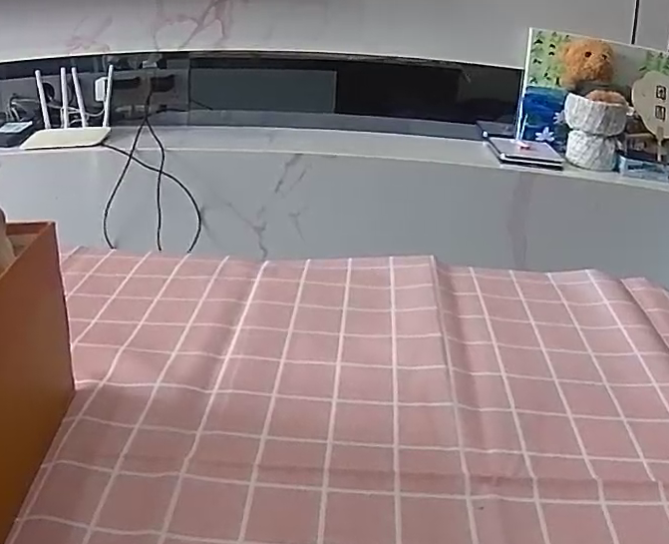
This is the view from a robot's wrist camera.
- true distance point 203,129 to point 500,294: 48 inches
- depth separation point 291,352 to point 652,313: 4 inches
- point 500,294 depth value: 25 inches
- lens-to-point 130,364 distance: 19 inches
